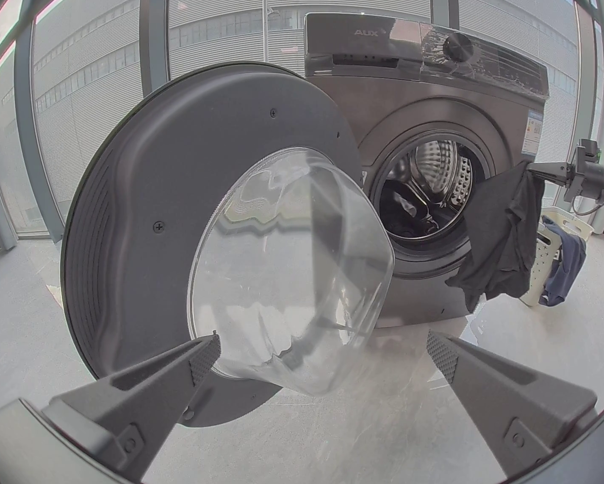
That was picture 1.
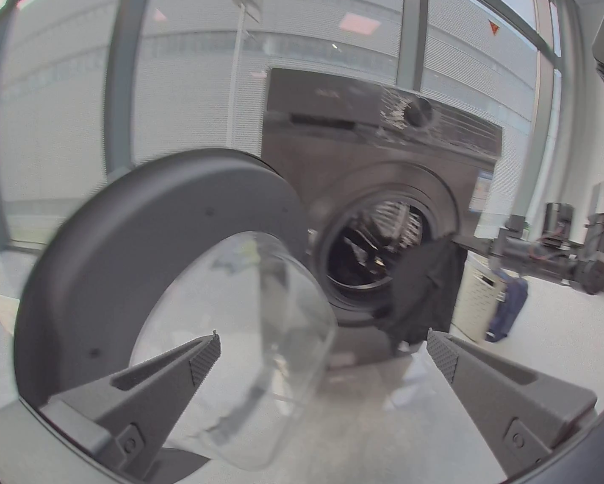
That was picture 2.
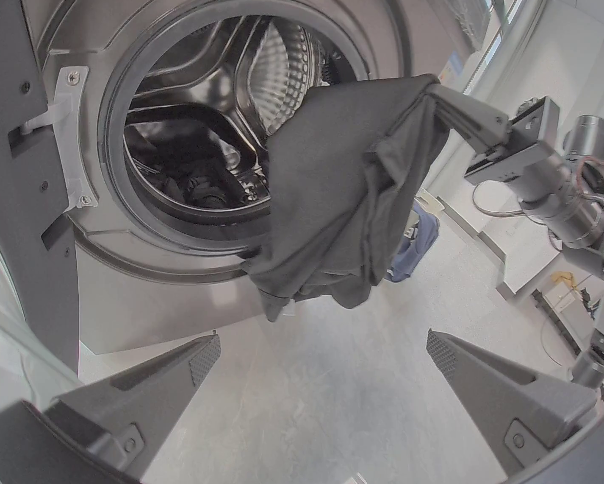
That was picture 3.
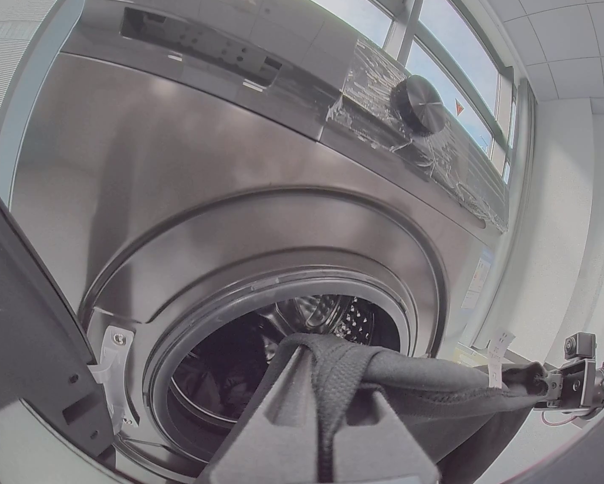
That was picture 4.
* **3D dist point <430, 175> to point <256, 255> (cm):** 18.2
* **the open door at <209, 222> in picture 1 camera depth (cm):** 15.7
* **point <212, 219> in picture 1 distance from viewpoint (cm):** 15.8
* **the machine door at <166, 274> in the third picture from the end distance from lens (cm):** 14.6
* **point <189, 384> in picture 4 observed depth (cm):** 37.6
